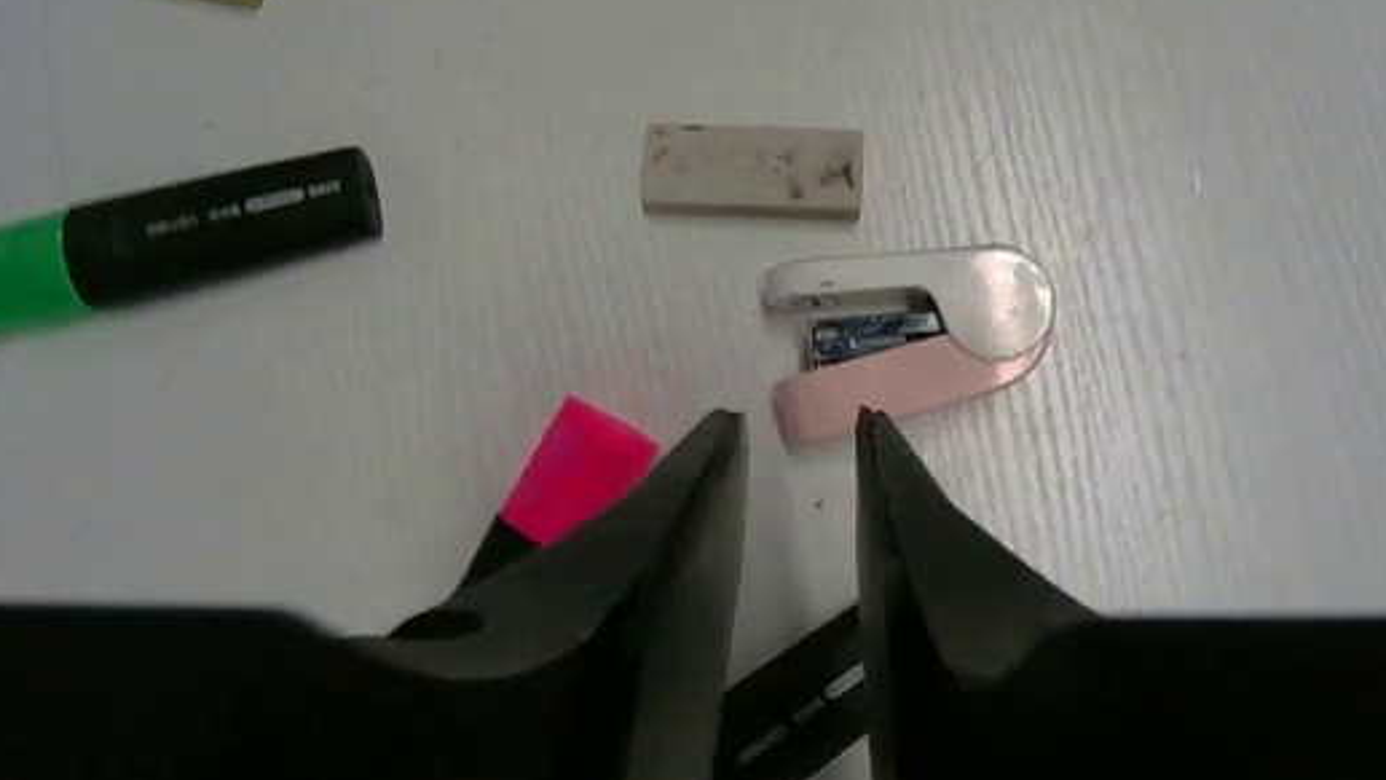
For the grey eraser near (701, 170), the width is 2.1 centimeters.
Based on the photo, the length of the grey eraser near (701, 170) is estimated at 5.4 centimeters.
The grey eraser near (701, 170) has a depth from the camera of 25.9 centimeters.
Looking through the camera, the green highlighter near (164, 239) is about 25.7 centimeters away.
In the real scene, the green highlighter near (164, 239) and the grey eraser near (701, 170) are separated by 13.4 centimeters, point to point.
